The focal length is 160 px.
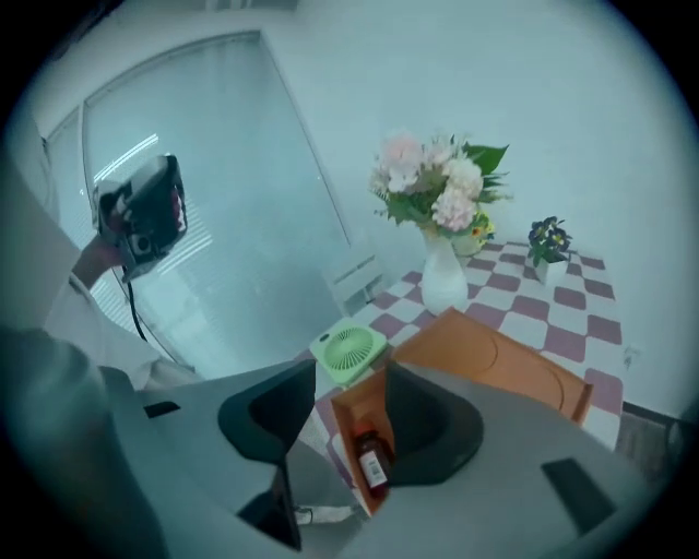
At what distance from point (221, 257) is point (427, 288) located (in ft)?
2.44

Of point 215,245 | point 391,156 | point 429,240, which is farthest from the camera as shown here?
point 215,245

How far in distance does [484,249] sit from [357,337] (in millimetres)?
573

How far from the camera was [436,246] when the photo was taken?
0.915ft

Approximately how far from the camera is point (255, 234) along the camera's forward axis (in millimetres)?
627

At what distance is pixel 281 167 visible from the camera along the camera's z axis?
0.63 meters

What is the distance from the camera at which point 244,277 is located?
0.63 metres

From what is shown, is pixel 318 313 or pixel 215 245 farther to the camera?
pixel 318 313

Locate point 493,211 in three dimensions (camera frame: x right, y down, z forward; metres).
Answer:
(0.537, -0.255, 0.482)

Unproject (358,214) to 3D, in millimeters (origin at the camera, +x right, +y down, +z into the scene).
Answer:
(42, -336, 827)

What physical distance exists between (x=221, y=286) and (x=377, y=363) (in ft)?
2.20

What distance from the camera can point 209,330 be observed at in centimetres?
58.2

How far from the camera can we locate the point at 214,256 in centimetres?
55.9

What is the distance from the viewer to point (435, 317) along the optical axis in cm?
35.7

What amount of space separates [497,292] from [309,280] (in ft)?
2.37

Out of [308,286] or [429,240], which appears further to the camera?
[308,286]

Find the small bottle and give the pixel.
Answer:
(370,460)

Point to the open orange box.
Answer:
[493,355]

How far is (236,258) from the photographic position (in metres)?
0.60
